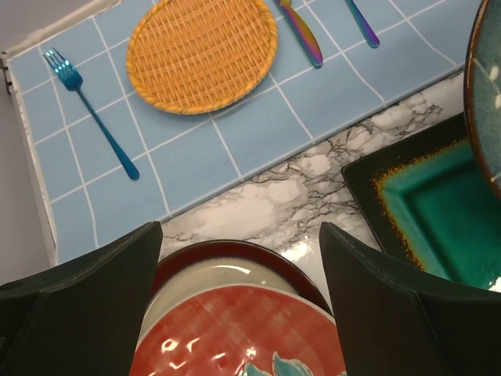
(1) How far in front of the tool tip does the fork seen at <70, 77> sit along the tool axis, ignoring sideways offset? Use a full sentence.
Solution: In the pointing direction, the distance still to close between the jaws and the fork seen at <70, 77> is 10.7 inches.
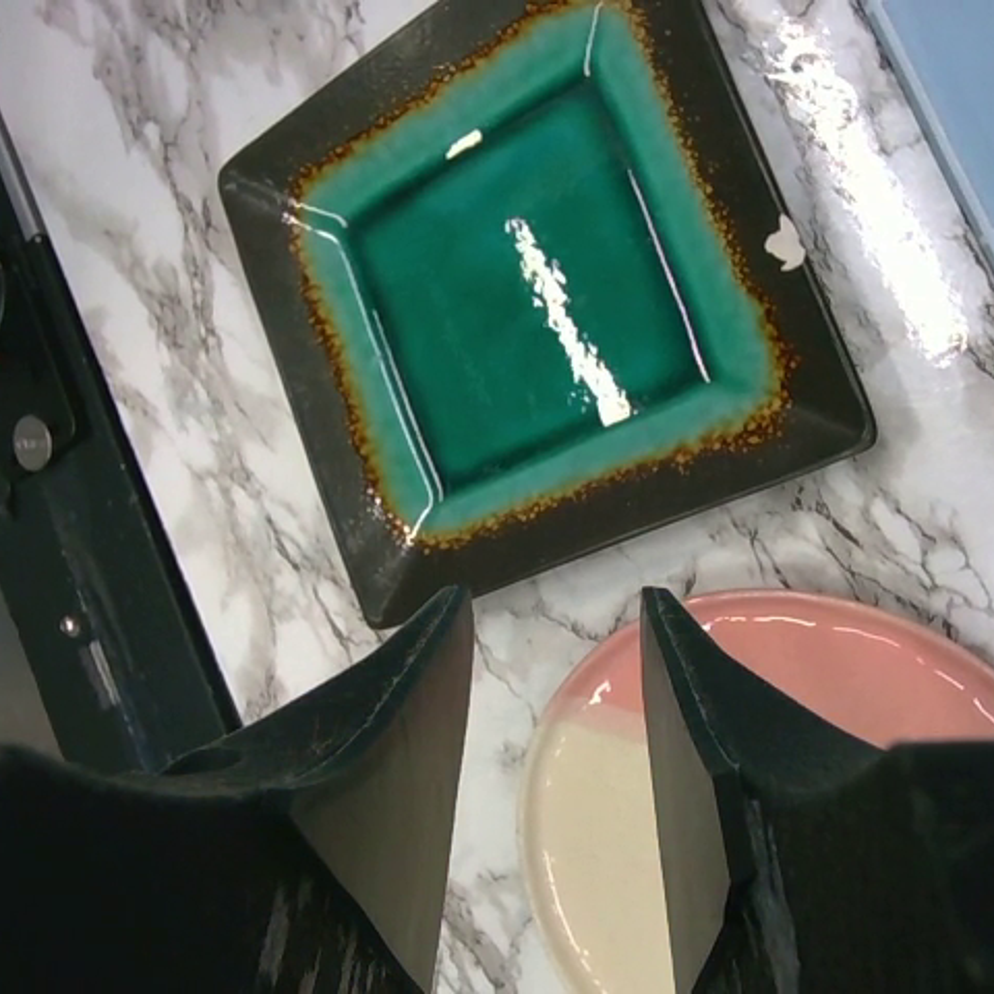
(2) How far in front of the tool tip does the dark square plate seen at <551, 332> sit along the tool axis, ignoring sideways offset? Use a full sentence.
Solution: In the pointing direction, the distance still to close between the jaws and the dark square plate seen at <551, 332> is 6.3 inches.
